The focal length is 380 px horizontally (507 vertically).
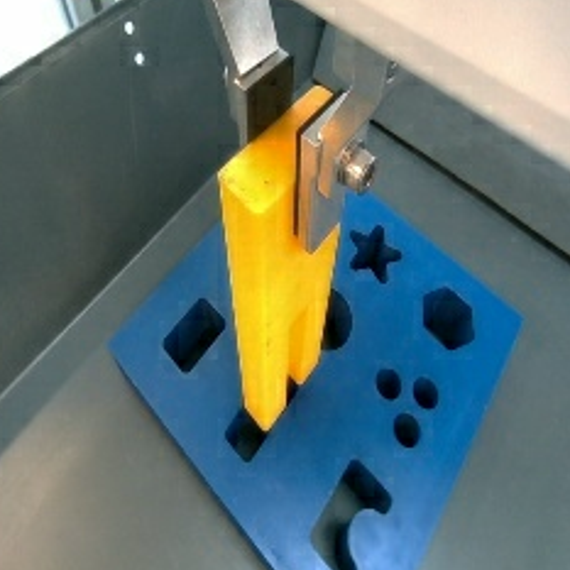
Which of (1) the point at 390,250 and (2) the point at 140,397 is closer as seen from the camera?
(2) the point at 140,397

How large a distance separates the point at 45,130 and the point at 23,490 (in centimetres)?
20.0

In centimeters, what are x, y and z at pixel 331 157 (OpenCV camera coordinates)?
(1.4, -2.9, 11.5)

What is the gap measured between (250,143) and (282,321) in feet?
0.227

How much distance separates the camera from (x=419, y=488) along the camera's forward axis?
0.811ft

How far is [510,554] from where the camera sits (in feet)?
0.921

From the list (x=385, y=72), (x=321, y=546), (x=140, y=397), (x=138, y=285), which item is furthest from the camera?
(x=138, y=285)

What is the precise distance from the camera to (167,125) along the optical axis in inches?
13.91

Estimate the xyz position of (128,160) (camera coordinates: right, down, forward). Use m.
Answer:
(-0.139, -0.083, 0.331)

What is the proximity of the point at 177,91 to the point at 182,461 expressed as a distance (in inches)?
9.66

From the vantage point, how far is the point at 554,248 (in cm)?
40.1

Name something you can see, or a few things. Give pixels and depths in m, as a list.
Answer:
- blue block (466, 436): 0.263 m

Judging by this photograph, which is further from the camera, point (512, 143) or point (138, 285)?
point (512, 143)

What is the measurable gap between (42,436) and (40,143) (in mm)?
169

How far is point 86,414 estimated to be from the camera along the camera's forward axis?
30.0 centimetres

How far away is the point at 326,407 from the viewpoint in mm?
265

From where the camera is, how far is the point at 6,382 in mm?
301

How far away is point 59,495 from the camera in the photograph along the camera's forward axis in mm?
274
